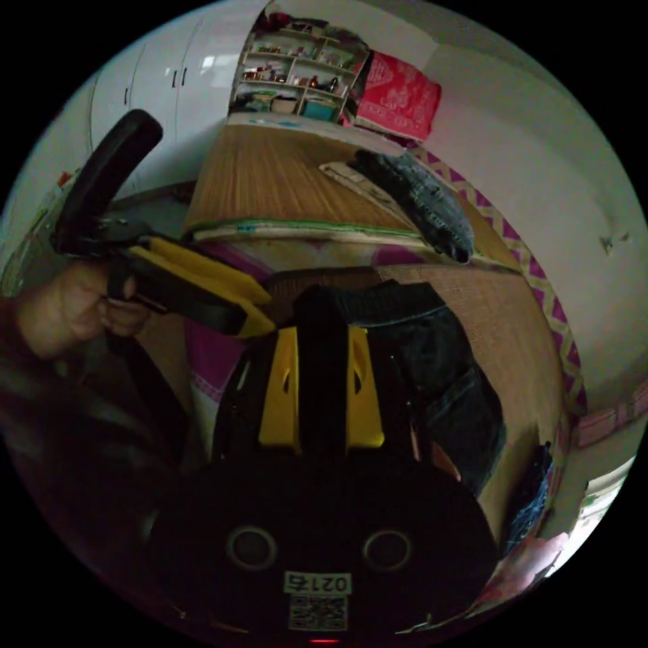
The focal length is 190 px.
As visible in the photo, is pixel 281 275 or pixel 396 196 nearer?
pixel 281 275

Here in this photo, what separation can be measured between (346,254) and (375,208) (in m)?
0.216

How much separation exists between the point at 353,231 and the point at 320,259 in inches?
4.46

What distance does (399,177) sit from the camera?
378mm

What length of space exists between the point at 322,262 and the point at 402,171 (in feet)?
1.166

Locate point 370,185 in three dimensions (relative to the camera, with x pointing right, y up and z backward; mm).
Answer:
(138, 418, -450)

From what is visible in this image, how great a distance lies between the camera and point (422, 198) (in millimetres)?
382

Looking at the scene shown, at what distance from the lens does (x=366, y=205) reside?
44.5 centimetres

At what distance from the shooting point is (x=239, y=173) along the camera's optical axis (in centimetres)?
35.0

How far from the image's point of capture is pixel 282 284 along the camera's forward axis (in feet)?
0.824

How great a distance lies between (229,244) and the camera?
0.283m

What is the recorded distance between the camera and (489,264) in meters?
0.607

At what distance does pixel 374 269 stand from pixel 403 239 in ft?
0.610

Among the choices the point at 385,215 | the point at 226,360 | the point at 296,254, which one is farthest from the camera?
the point at 385,215

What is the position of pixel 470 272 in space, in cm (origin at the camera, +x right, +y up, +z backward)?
(47.4, 18.5, -49.0)

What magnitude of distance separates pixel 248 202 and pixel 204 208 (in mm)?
88

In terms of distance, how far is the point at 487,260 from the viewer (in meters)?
0.617

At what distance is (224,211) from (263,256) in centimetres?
12.7

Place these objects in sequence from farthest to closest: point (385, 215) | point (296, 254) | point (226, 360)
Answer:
point (385, 215) > point (296, 254) > point (226, 360)

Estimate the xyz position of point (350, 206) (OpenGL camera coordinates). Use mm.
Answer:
(70, 308, -415)

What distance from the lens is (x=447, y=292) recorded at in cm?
41.1

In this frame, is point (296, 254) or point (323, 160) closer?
point (296, 254)

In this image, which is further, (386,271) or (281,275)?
(386,271)
